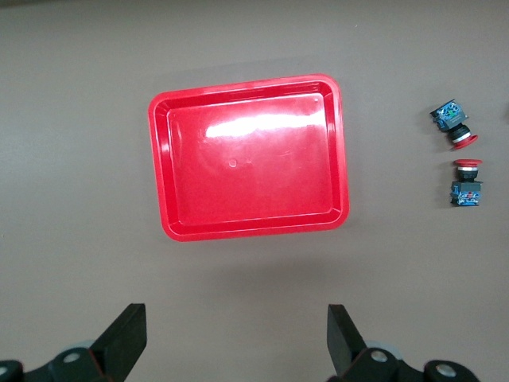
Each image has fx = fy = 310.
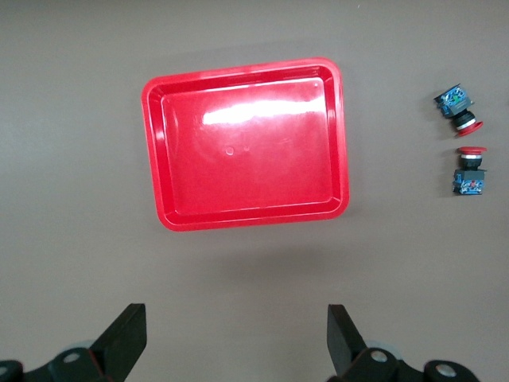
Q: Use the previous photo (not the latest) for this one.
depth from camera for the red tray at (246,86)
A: 0.522 m
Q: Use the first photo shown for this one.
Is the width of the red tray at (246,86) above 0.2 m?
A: Yes
